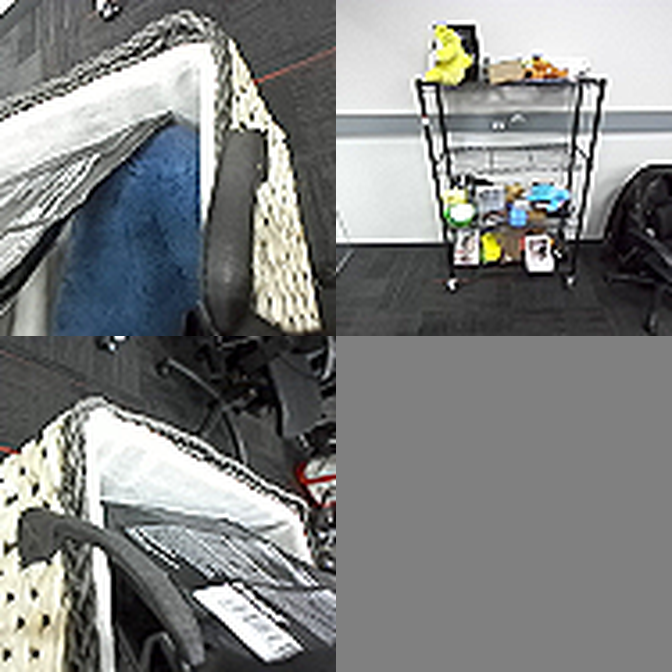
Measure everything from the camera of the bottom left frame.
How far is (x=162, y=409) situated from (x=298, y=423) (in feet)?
1.878

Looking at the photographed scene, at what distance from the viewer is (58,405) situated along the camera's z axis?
1.052m

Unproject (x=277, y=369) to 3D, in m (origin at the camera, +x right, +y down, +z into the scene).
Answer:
(0.405, -0.509, 1.314)

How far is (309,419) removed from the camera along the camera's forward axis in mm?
1573

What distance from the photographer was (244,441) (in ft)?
6.595

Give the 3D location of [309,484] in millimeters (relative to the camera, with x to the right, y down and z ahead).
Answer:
(945, -132, 2373)

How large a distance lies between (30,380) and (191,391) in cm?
93.3

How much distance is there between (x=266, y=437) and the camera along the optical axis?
226.2 cm

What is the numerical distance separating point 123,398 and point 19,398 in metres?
0.466

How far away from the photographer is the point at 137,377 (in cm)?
140.5

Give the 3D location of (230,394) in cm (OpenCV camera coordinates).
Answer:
(28.9, -51.8, 160.5)

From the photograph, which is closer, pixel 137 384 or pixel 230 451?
pixel 137 384

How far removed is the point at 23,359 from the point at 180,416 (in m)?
0.794

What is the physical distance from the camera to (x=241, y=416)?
206.0 cm

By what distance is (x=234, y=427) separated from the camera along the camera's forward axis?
1.690 meters

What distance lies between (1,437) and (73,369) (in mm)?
423

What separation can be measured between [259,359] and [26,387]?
2.700 feet

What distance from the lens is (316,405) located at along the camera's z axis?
1632 millimetres

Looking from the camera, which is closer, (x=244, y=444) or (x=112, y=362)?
(x=112, y=362)

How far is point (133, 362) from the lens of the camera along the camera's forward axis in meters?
1.413
